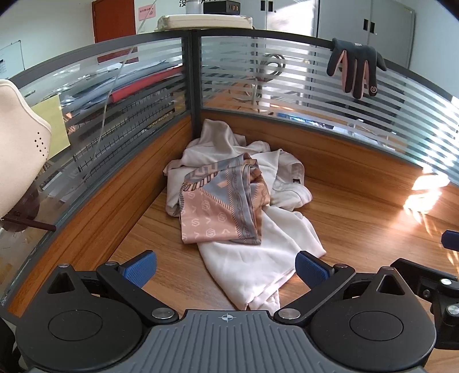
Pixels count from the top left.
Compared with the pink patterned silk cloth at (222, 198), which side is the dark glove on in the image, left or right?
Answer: Right.
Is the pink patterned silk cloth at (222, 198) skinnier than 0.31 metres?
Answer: Yes.
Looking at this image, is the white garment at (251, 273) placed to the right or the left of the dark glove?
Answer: Left.
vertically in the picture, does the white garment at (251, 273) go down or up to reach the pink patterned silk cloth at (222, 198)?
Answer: Up.
